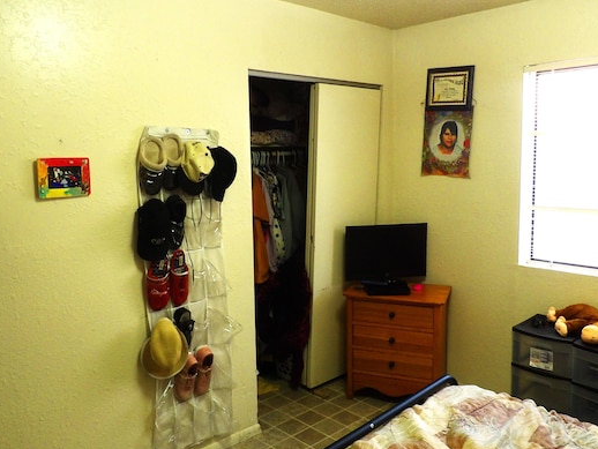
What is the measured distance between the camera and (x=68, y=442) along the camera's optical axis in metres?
2.27

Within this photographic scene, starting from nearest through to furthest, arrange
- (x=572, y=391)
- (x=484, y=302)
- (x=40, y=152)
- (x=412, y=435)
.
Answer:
(x=412, y=435) < (x=40, y=152) < (x=572, y=391) < (x=484, y=302)

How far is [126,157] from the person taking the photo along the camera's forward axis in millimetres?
2360

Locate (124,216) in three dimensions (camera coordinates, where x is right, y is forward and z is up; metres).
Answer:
(-0.81, 2.37, 0.04)

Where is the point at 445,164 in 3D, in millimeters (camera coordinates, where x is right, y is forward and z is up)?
(979, 3386, 403)

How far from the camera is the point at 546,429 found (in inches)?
69.9

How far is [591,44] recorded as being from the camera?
2.69m

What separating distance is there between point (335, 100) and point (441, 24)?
87 centimetres

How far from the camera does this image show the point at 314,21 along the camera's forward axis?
10.2 ft

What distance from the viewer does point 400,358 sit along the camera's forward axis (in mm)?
3253

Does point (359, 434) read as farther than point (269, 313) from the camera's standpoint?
No

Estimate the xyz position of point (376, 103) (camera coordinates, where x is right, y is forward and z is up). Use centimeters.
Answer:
(56, 362, 87)

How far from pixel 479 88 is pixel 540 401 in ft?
6.13

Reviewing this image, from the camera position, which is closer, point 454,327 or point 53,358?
point 53,358

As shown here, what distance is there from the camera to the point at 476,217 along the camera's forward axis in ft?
10.7

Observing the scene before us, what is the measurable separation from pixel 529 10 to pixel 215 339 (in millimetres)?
2588

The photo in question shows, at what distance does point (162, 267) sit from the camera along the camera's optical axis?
2476mm

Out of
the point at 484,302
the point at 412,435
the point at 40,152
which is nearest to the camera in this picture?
the point at 412,435

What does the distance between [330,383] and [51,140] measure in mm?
2445

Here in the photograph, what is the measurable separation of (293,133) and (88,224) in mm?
1815

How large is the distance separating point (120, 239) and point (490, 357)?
92.8 inches

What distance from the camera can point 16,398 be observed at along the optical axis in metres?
2.12

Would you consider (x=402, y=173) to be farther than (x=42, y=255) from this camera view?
Yes
